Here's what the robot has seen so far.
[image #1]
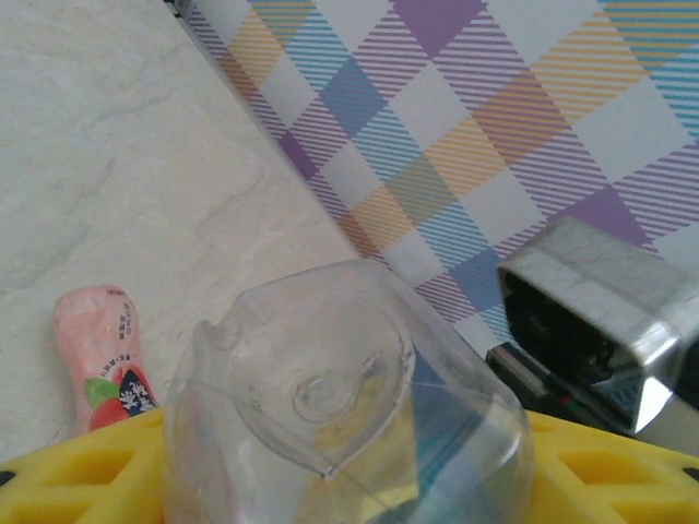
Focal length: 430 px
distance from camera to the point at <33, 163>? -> 445 mm
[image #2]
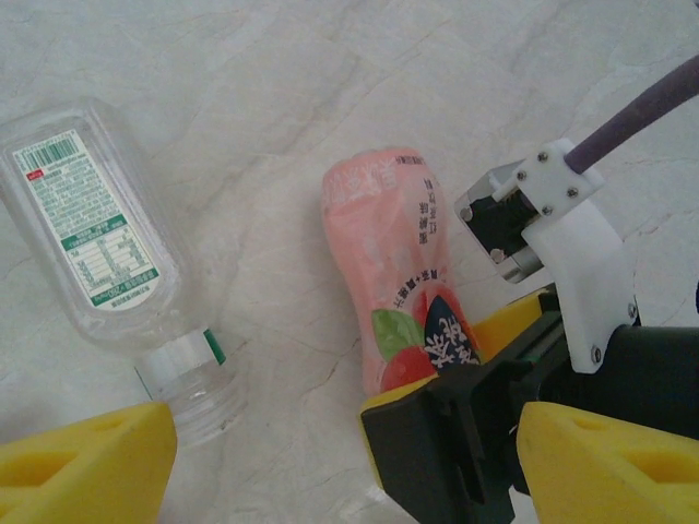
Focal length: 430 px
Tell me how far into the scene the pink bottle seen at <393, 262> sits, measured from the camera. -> 211 mm
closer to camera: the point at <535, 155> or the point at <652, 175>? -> the point at <535, 155>
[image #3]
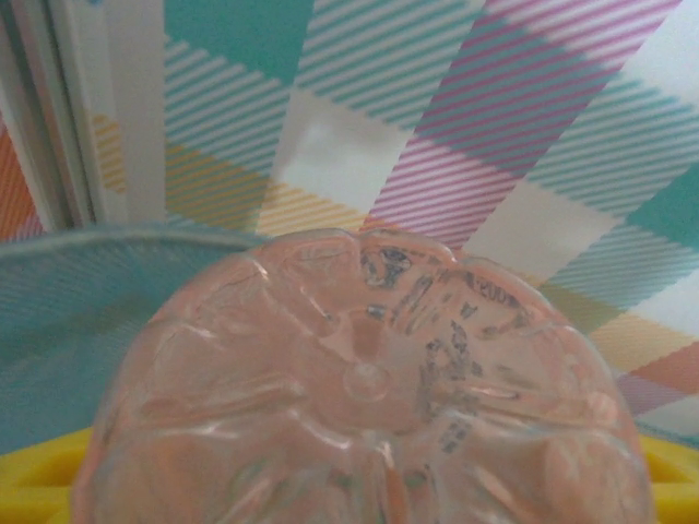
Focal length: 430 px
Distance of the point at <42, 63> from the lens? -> 281 mm
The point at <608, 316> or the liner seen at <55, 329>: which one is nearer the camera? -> the liner seen at <55, 329>
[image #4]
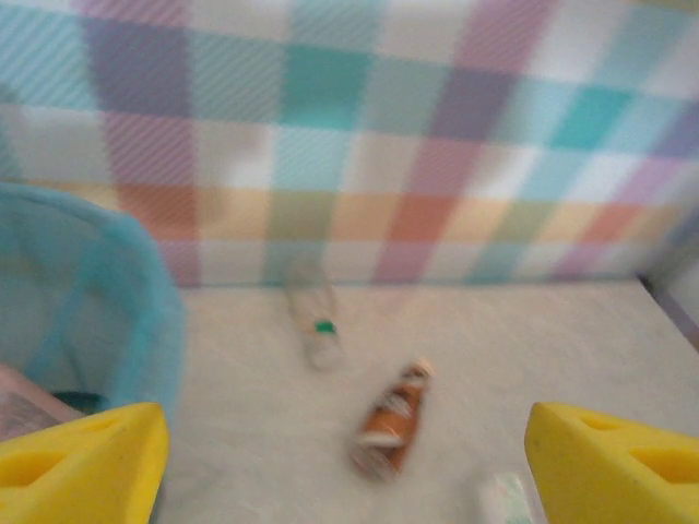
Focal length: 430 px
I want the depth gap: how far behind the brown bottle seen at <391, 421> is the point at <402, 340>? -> 153 mm
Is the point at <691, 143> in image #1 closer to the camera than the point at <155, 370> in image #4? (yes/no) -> no
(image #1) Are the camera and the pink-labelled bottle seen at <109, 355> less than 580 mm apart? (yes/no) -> yes
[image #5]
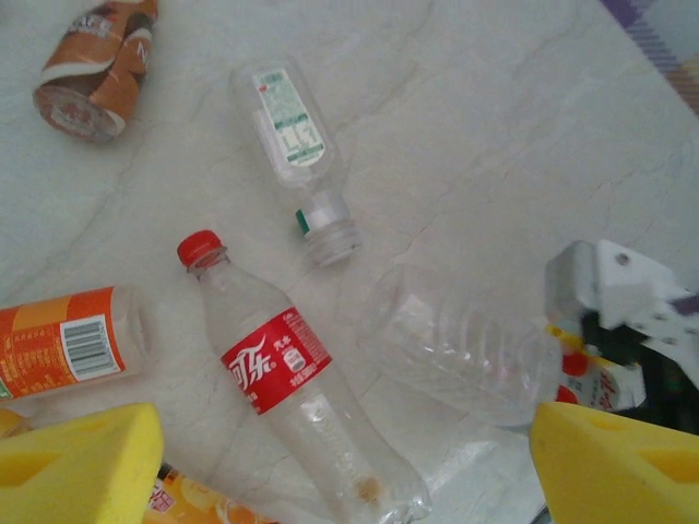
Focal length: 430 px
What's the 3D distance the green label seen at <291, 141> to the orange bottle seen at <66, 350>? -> 198 mm
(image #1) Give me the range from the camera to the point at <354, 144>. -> 688 mm
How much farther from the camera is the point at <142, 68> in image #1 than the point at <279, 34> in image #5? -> 167 mm
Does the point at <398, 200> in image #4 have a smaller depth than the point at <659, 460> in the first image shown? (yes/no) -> no
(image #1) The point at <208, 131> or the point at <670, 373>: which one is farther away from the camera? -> the point at <208, 131>
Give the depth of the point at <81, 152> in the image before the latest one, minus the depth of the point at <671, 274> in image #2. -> 120 mm
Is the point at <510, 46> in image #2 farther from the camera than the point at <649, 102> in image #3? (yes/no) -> yes
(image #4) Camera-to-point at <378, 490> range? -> 474 mm
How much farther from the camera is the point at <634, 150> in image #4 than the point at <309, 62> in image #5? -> 183 mm
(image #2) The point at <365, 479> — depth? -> 250 mm
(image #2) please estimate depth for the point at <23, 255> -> 226 mm
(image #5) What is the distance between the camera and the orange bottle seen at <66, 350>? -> 240 mm
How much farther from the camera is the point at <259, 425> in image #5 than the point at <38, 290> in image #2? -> 82 mm
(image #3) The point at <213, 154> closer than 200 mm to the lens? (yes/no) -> no
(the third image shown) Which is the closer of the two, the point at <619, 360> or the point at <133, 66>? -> the point at <133, 66>
